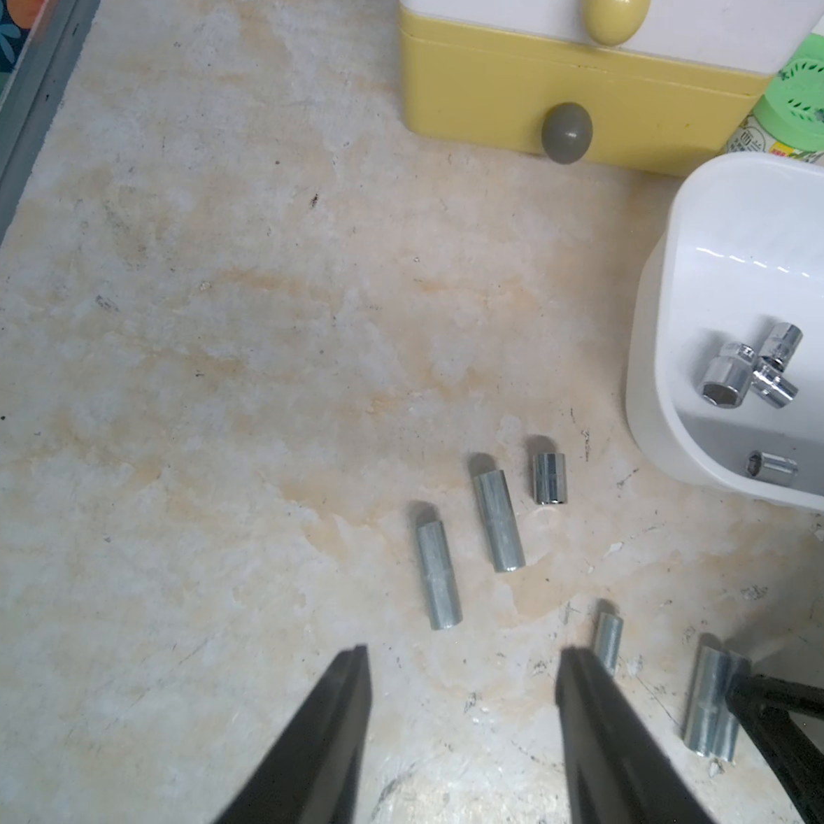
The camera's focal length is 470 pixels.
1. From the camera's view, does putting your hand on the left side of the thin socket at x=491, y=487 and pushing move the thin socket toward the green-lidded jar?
yes
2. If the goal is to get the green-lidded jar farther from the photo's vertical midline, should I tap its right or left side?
left
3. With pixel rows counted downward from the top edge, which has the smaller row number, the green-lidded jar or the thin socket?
the green-lidded jar
